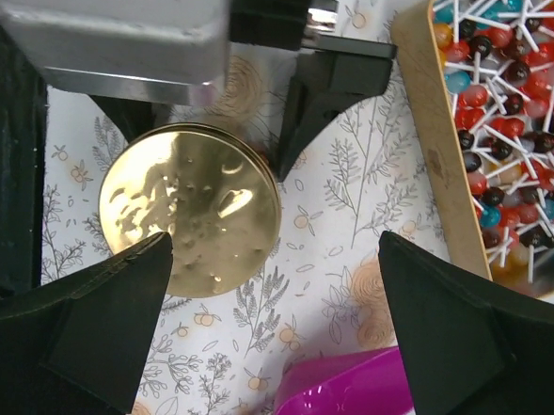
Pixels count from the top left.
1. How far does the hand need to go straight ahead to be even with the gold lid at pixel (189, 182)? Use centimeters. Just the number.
2.7
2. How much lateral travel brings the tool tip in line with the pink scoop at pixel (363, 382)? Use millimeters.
right 61
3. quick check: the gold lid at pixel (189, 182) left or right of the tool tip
left
